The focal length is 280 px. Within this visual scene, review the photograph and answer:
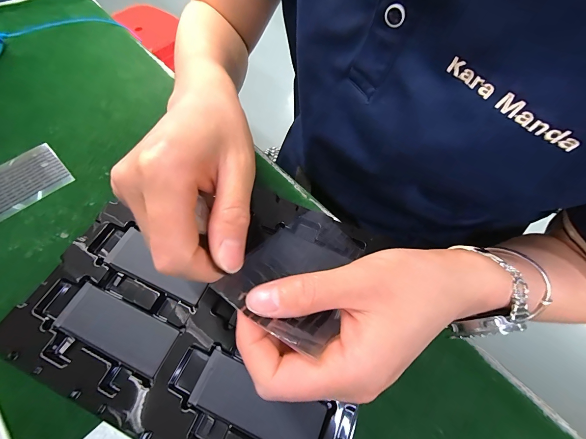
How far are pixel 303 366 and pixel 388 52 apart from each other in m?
0.188

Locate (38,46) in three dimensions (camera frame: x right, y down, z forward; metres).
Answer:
(-0.364, -0.247, 0.404)

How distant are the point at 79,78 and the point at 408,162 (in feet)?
1.402

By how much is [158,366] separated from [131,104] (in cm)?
31.6

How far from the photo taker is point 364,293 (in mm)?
138

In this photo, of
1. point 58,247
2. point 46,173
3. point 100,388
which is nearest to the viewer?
point 100,388

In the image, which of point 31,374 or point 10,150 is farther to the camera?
point 10,150

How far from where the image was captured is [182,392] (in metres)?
0.207

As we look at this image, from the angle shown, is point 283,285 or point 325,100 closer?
point 283,285

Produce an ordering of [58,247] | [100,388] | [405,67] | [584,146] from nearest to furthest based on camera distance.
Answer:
[584,146]
[405,67]
[100,388]
[58,247]

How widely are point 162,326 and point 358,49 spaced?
25.8 centimetres

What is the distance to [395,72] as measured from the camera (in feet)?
0.597

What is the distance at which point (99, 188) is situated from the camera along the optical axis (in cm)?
29.3

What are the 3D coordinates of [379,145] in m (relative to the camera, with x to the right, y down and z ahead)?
(0.066, -0.056, 0.214)

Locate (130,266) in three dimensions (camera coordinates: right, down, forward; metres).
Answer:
(-0.146, 0.042, 0.253)

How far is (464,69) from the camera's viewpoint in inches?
5.98

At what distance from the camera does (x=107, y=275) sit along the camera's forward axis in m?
0.247

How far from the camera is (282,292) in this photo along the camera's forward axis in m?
0.138

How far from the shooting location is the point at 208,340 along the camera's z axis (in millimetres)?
223

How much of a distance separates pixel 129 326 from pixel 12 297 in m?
0.104

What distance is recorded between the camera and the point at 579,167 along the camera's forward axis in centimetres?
14.4

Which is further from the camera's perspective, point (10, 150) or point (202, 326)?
point (10, 150)

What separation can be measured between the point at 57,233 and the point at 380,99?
0.311m
